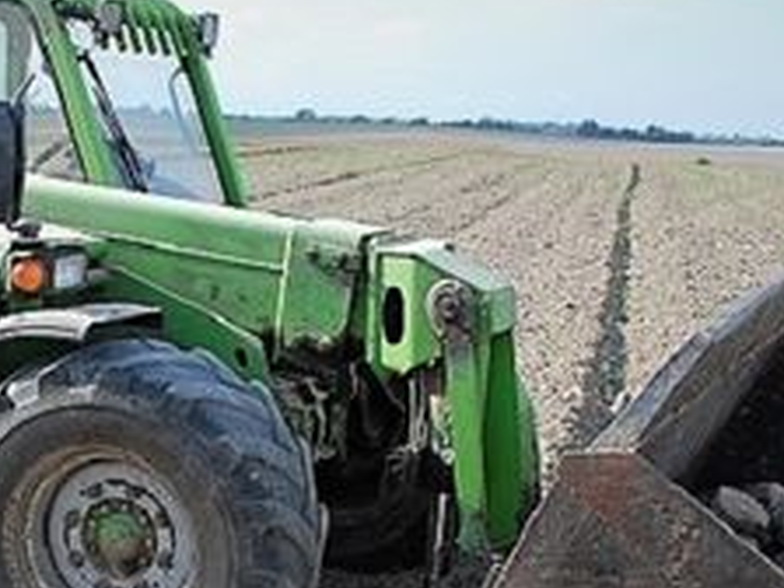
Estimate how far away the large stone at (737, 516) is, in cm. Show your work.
Opposite edges: (712, 493), (770, 530)
Physical size ≈ 19.6 cm
Size in pixels = √((770 − 712)² + (530 − 493)²) = 69 px
Focal length ≈ 1800 px
Depth = focal length × physical size ÷ size in pixels = 1800 × 19.6 ÷ 69 = 511.3 cm
